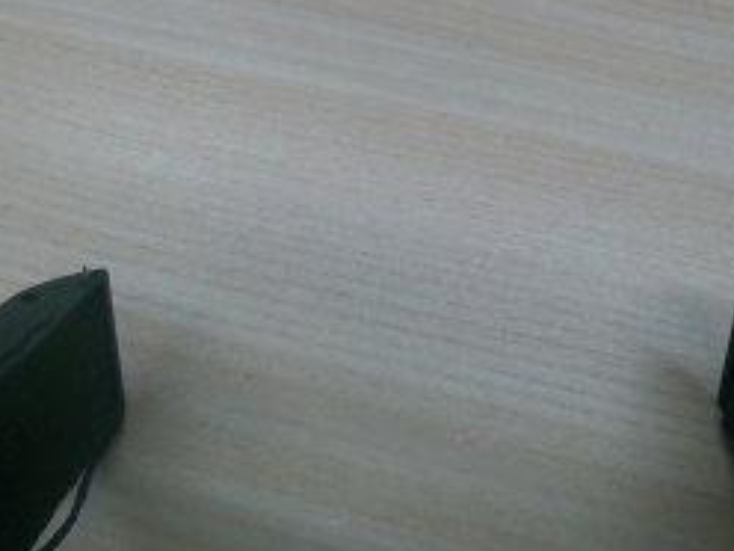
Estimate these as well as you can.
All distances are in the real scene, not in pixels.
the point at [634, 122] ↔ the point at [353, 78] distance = 55 mm
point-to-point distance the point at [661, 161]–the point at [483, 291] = 44 mm
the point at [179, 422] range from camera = 97 mm
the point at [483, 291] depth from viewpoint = 107 mm
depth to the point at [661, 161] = 119 mm
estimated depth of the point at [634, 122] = 123 mm
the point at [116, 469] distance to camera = 94 mm
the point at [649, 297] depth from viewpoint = 107 mm
